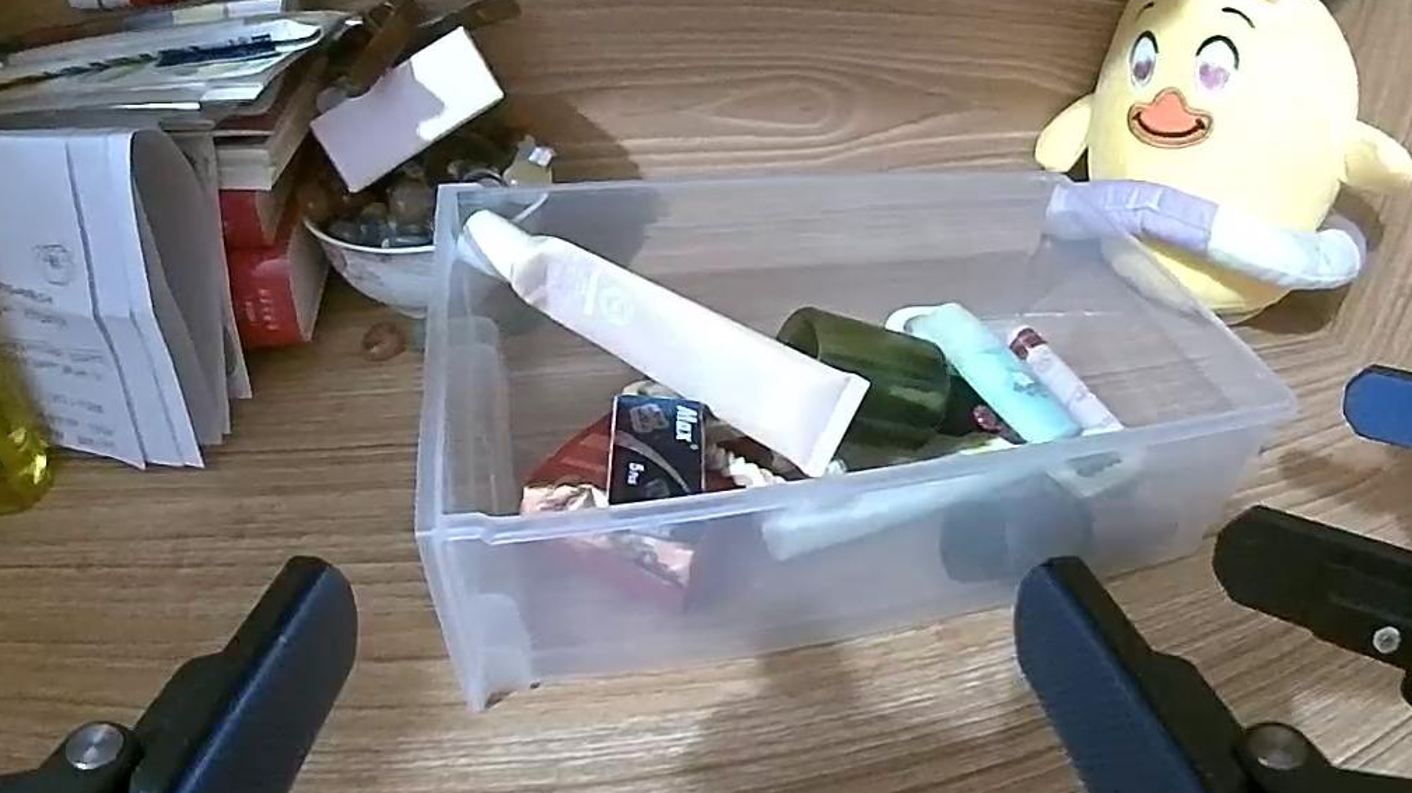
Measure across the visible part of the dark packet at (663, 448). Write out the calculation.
True size ≈ 2.8 cm
Edge pixels: (610, 445), (707, 451)
Size in pixels = √((707 - 610)² + (451 - 445)²) = 97 px
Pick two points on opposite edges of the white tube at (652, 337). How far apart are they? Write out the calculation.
True size ≈ 3.0 cm
Edge pixels: (636, 372), (674, 292)
Size in pixels = √((674 - 636)² + (372 - 292)²) = 89 px
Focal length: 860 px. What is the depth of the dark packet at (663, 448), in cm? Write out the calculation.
Depth = focal length × true size / size in pixels = 860 × 2.8 / 97 = 24.8 cm
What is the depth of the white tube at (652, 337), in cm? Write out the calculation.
Depth = focal length × true size / size in pixels = 860 × 3.0 / 89 = 29.0 cm
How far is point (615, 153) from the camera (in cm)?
42.2
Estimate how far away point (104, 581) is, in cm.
23.4
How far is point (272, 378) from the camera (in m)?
0.327
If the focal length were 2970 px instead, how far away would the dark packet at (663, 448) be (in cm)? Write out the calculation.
Depth = focal length × true size / size in pixels = 2970 × 2.8 / 97 = 85.7 cm
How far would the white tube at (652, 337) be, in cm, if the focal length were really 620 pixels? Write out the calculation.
Depth = focal length × true size / size in pixels = 620 × 3.0 / 89 = 20.9 cm
